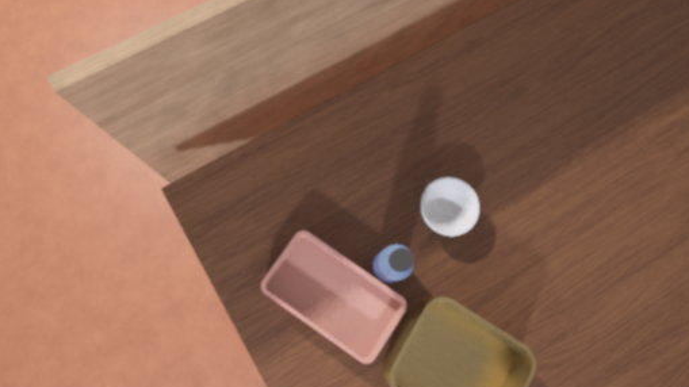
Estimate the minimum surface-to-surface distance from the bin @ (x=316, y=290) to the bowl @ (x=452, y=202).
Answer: 4.3 in.
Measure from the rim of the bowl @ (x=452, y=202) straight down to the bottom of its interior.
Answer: 1.3 in.
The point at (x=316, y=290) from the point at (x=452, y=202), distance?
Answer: 9.9 in.
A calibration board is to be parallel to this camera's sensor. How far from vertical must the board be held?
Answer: 78 deg.
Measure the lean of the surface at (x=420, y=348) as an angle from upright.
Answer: 90 deg.
